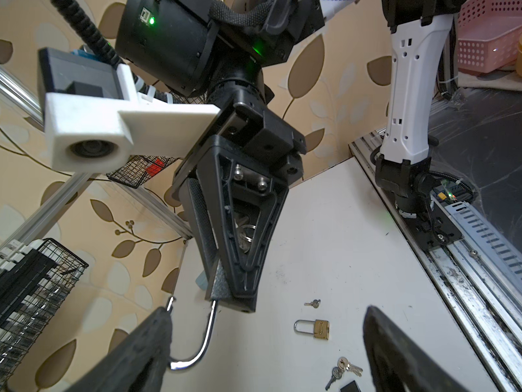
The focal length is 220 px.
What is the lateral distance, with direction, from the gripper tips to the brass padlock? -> Approximately 10.2 cm to the right.
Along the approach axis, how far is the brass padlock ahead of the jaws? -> It's 20.3 cm.
